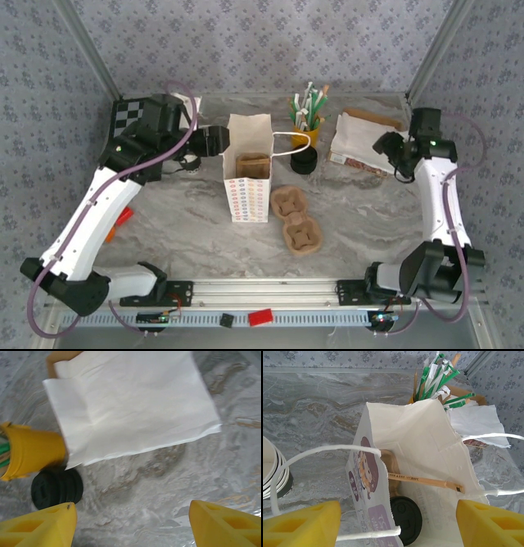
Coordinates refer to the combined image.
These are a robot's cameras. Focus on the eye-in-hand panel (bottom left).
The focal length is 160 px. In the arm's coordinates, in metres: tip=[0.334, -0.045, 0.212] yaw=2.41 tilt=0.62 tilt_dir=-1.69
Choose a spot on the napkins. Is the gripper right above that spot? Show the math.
Napkins: pixel (130, 400)
Where the gripper would land: (175, 474)
Offset right in the image ≈ -0.063 m
Offset up in the image ≈ 0.127 m
Image right, in the arm's axes = (cos(yaw), sin(yaw)) = (cos(2.41), sin(2.41)) = (-0.744, 0.668)
Image up, in the arm's axes = (-sin(yaw), cos(yaw)) = (-0.668, -0.744)
Move = offset right × image right + offset up × image up = -0.063 × (-0.744, 0.668) + 0.127 × (-0.668, -0.744) = (-0.038, -0.137) m
Target = tip + move = (0.334, -0.045) + (-0.038, -0.137) = (0.296, -0.182) m
Distance to move = √((-0.038)² + (-0.137)²) = 0.142 m
Lined up (within 0.02 m)? 0.142 ≥ 0.02, so no
